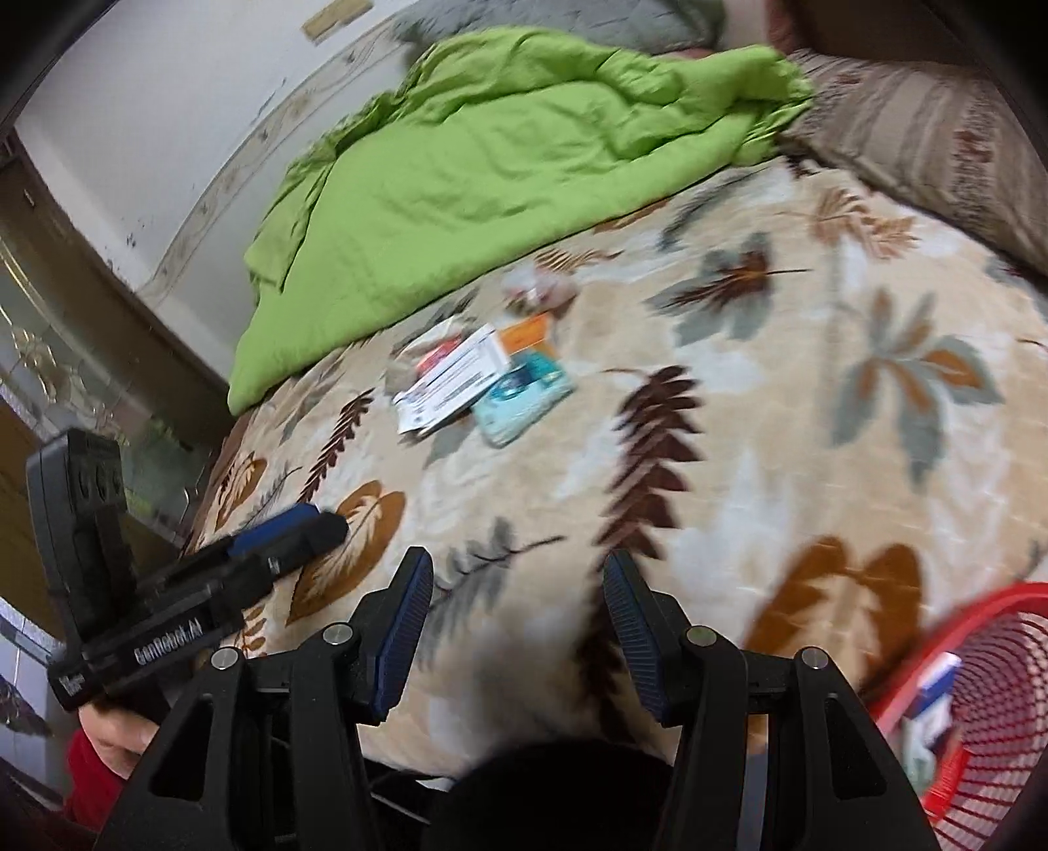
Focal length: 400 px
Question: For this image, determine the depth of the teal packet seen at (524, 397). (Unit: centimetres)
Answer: Approx. 29.8 cm.

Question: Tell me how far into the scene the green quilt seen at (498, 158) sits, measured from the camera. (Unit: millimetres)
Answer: Approx. 523 mm.

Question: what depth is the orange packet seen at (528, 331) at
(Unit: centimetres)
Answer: Approx. 34.2 cm.

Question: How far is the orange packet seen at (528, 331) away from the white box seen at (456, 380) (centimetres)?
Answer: Approx. 7.7 cm.

